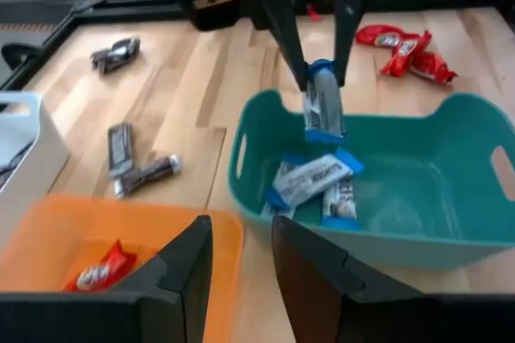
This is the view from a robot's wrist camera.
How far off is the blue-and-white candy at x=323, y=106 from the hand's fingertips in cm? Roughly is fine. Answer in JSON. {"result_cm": 11}
